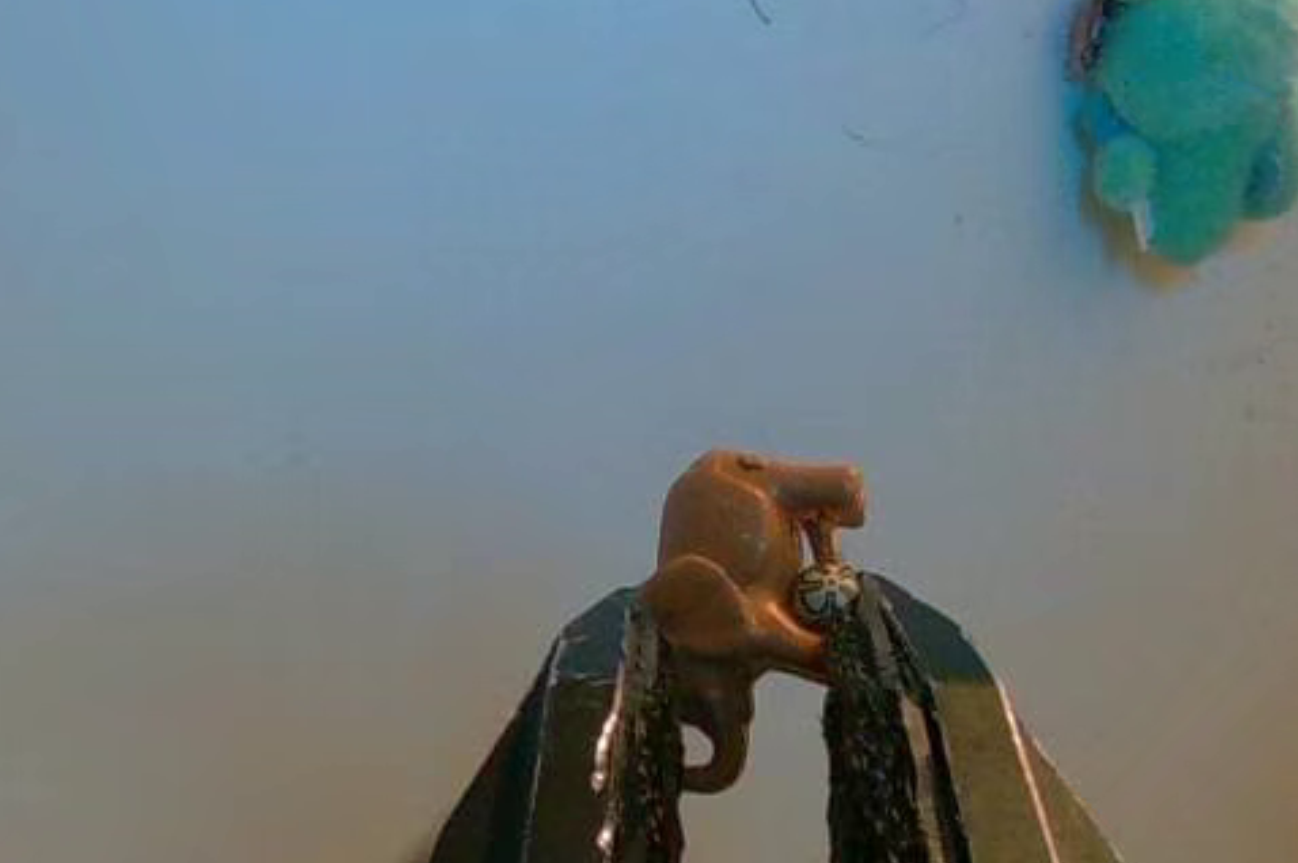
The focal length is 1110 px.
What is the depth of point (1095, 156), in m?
0.333
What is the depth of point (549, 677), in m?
0.092
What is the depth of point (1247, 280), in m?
0.373
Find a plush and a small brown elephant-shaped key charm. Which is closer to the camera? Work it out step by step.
Plush: at (1207, 90), depth ≈ 31.2 cm
Small brown elephant-shaped key charm: at (739, 516), depth ≈ 11.0 cm
Comparison: 11.0 < 31.2
Answer: small brown elephant-shaped key charm
